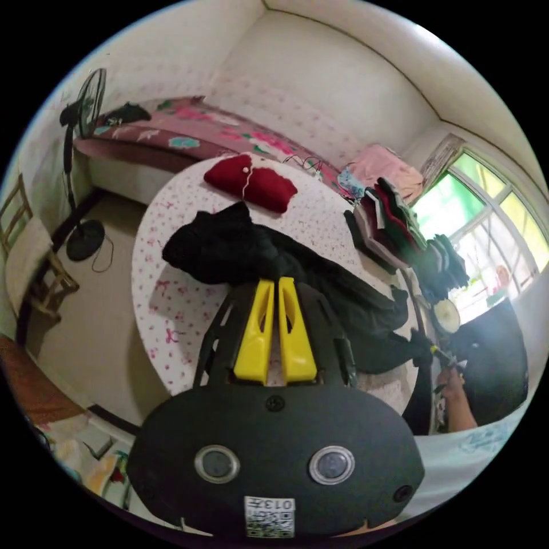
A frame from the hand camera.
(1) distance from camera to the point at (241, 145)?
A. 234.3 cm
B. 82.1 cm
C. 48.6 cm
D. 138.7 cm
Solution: B
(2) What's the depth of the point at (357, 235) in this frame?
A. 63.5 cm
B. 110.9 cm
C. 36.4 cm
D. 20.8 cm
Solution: A
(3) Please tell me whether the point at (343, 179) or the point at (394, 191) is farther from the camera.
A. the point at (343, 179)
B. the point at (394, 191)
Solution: A
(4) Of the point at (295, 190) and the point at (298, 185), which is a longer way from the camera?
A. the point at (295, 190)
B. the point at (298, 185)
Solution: B
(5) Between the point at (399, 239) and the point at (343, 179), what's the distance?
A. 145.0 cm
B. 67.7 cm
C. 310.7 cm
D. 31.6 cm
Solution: A
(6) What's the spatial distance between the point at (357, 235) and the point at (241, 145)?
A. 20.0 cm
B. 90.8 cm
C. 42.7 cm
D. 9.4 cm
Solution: B
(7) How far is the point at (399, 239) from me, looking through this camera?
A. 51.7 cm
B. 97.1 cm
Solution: A
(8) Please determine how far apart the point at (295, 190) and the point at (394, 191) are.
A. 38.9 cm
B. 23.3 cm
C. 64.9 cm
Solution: A
